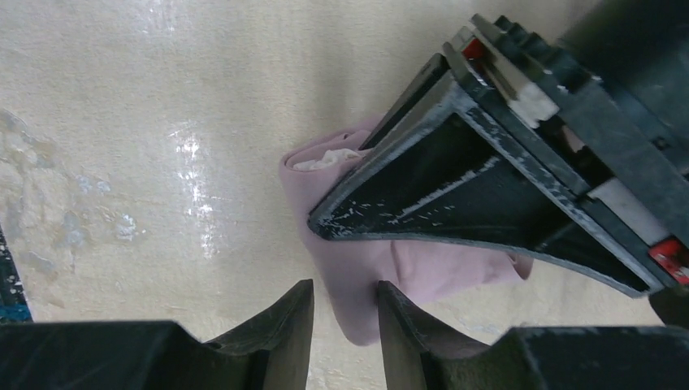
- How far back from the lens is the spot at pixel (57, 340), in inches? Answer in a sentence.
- In camera coordinates, the spot at pixel (57, 340) has a depth of 1.3 in.
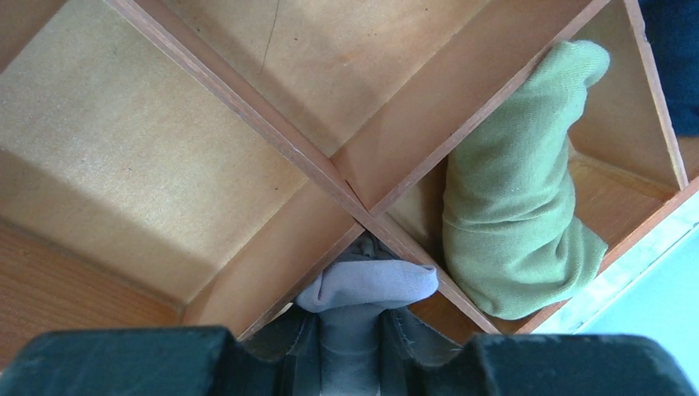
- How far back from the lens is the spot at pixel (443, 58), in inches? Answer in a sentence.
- In camera coordinates, the spot at pixel (443, 58) has a depth of 4.7 in.
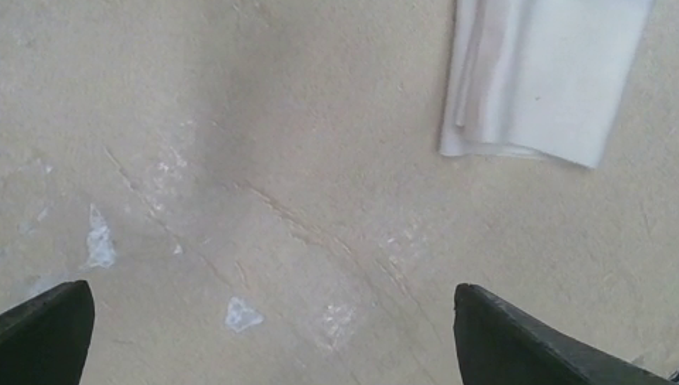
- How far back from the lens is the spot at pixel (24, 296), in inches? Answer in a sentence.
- In camera coordinates, the spot at pixel (24, 296) has a depth of 10.6 in.
